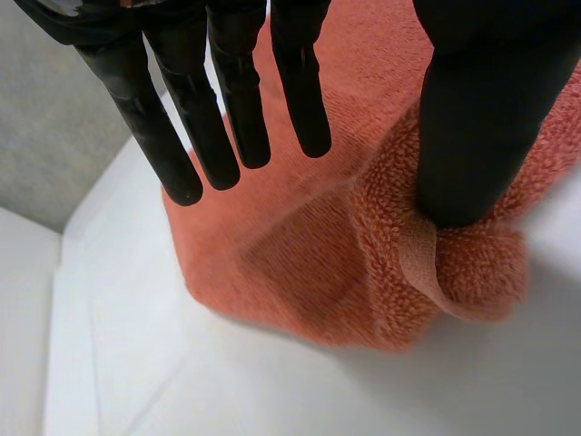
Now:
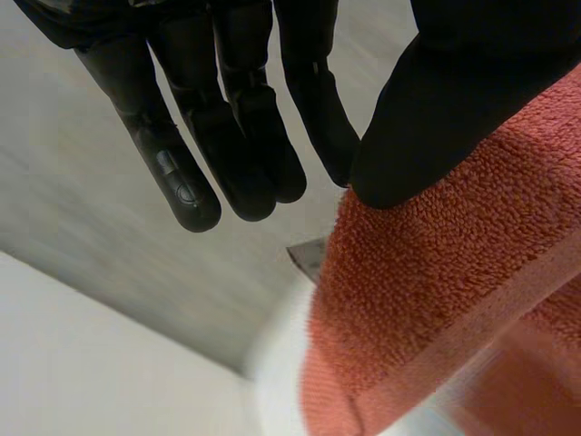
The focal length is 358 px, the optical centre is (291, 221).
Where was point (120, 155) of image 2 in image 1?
out of view
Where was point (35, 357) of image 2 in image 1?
out of view
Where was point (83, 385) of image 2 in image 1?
out of view
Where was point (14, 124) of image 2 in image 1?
out of view
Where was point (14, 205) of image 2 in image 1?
out of view
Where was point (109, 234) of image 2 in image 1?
out of view
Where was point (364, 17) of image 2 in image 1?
out of view
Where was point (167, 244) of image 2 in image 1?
out of view
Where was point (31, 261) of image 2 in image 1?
out of view
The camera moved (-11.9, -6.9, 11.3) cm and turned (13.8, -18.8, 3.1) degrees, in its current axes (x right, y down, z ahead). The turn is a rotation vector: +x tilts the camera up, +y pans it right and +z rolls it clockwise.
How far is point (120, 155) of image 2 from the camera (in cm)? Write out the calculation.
In image 1: out of view, so can't triangulate
Depth ≈ 52.7 cm
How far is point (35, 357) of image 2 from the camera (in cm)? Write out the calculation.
In image 1: out of view, so can't triangulate
Depth ≈ 39.2 cm
